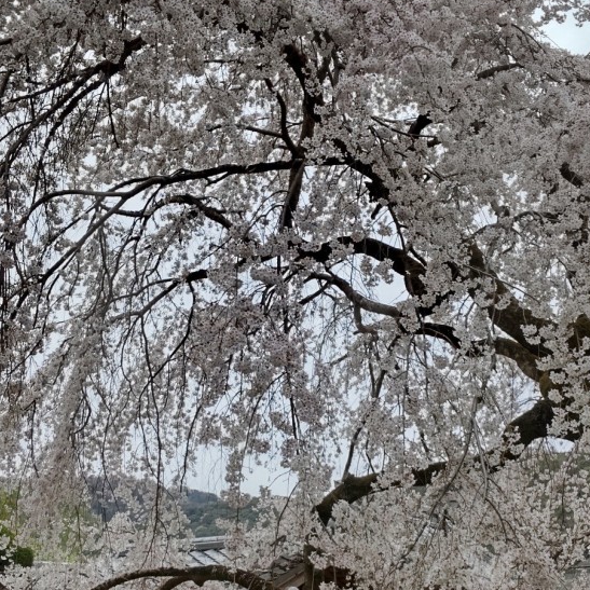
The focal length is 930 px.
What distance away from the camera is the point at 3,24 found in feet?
15.7

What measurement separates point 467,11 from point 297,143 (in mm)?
1356

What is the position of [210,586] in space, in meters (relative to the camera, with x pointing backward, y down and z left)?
(-8.82, 2.79, 0.81)

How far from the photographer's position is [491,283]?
422 centimetres

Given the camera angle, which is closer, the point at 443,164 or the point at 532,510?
the point at 443,164

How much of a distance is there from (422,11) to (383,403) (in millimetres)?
2026

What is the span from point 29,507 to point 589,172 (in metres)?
4.49

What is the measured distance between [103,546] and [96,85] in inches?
264

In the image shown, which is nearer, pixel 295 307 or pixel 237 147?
pixel 295 307

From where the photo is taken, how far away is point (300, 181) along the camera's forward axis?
5232 mm

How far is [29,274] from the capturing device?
433 cm

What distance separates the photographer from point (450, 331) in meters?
4.78

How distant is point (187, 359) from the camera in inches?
213

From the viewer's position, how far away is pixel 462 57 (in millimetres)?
4925

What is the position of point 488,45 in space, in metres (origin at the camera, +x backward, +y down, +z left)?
(-5.11, -1.34, -1.04)

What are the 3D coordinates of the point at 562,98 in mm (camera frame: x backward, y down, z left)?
(-4512, -940, -1287)

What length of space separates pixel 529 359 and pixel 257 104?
105 inches

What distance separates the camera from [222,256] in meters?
4.88

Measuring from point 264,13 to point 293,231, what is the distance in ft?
3.40

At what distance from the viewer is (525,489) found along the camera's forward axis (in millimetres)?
7657

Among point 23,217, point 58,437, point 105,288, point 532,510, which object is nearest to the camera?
point 23,217

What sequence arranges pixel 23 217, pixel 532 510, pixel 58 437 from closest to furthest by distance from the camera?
pixel 23 217 < pixel 58 437 < pixel 532 510

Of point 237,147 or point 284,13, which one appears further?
point 237,147
